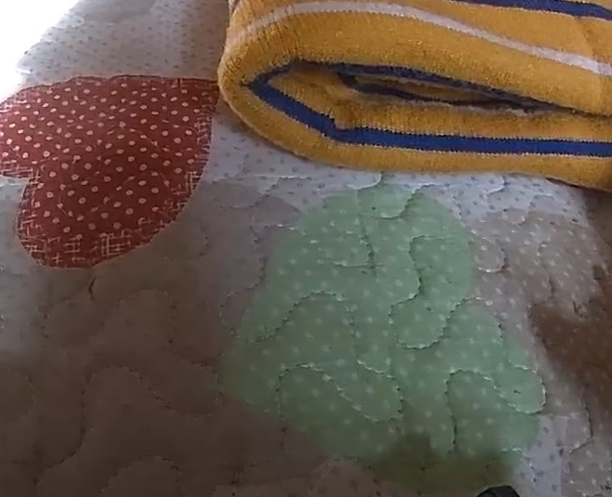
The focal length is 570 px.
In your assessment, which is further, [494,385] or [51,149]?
[51,149]

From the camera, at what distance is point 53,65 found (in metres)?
0.210

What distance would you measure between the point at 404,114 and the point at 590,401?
0.344 feet

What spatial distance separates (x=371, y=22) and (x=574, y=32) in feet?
0.266

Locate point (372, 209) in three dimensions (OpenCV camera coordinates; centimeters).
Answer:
(2.1, -1.3, 18.1)

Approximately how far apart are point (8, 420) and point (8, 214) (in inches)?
2.72

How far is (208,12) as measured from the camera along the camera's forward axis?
245mm

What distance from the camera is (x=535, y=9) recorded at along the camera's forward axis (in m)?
0.176

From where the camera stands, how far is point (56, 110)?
0.628 ft

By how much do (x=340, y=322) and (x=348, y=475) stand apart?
0.041 m

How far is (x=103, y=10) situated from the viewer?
0.242m

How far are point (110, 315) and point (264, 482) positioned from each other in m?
0.059

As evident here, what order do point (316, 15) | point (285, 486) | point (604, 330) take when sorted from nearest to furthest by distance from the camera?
point (285, 486), point (316, 15), point (604, 330)

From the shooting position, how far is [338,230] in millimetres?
172

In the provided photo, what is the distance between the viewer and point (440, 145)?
7.08 inches

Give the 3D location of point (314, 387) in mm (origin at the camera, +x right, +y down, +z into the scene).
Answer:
(2, 34, 139)

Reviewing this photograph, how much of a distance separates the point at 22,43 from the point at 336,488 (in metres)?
0.220

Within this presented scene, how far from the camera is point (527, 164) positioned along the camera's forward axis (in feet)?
0.608

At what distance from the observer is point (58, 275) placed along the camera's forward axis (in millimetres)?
147

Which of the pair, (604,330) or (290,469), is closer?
(290,469)

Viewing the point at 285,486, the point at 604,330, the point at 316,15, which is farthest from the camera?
the point at 604,330

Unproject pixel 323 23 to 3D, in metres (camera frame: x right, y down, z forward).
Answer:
(0.006, -0.062, 0.148)

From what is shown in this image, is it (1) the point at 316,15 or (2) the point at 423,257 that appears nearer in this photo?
(1) the point at 316,15
